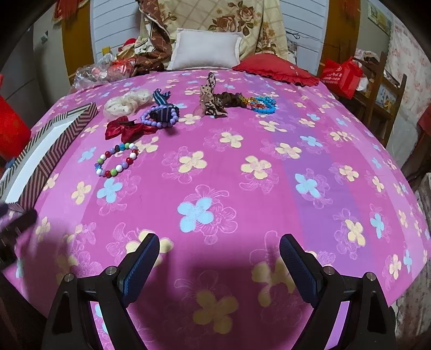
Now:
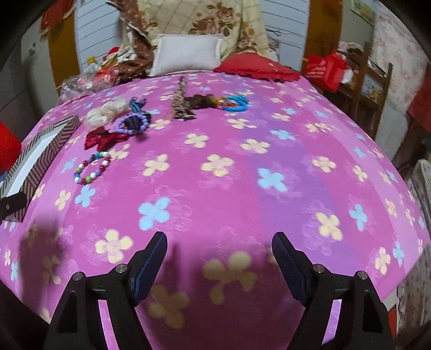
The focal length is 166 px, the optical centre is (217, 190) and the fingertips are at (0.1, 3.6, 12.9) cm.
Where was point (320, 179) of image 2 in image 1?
[346, 188]
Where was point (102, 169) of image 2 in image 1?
[130, 162]
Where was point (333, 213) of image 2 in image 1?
[358, 221]
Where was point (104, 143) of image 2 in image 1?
[129, 133]
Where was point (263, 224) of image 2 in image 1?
[303, 229]
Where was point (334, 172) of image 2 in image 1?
[357, 182]
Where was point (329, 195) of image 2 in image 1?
[354, 203]
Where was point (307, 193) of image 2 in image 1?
[336, 200]
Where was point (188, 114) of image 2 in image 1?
[220, 112]
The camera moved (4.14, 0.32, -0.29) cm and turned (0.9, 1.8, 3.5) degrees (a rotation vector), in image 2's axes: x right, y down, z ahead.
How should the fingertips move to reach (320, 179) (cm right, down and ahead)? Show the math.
In image 1: (346, 188)
Lens distortion: too large to triangulate
Estimated depth ~ 20.3 cm
Right of the camera ~ 14.8 cm
Down from the camera ~ -1.6 cm
From the fingertips = (right, down, depth) - fingertips = (14.8, -1.6, 20.3) - (0.1, 3.6, 12.9) = (14.7, -5.2, 7.4) cm
Between the fingers? no
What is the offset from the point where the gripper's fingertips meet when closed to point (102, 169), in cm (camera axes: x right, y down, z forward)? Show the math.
In image 1: (130, 162)
Lens distortion: too large to triangulate
Estimated depth ~ 20.4 cm
Right of the camera ~ -17.0 cm
Down from the camera ~ -3.2 cm
From the fingertips = (right, down, depth) - fingertips = (-17.0, -3.2, 20.4) - (0.1, 3.6, 12.9) = (-17.1, -6.8, 7.5) cm
Between the fingers? no
